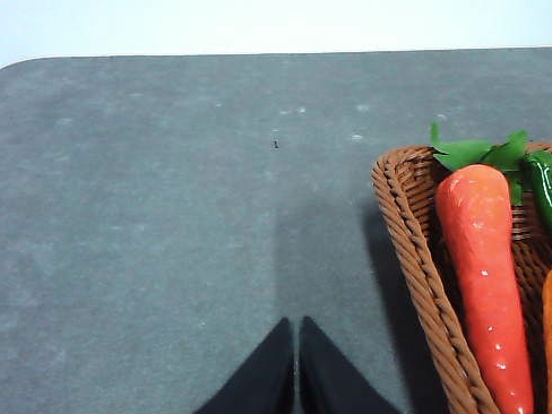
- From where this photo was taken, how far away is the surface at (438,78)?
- Approx. 62.5 centimeters
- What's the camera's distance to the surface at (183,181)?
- Approx. 42.5 centimeters
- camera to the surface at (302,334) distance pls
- Approx. 11.6 centimeters
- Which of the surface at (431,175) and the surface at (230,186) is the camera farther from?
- The surface at (230,186)
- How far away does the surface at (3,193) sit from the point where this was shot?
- Approx. 41.4 centimeters
